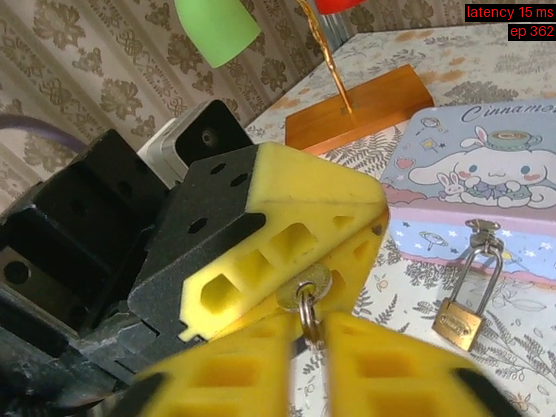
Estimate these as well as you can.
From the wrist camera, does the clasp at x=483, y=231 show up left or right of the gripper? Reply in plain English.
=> The answer is right.
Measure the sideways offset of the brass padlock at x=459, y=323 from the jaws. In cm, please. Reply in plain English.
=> 10.9 cm to the right.
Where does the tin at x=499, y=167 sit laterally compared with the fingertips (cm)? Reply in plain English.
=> Just about 14.2 cm to the right.
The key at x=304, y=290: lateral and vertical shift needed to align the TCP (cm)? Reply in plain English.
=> 0.1 cm to the left and 0.5 cm up should do it.
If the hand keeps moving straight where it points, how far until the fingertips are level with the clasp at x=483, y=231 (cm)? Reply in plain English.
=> Approx. 14.9 cm.
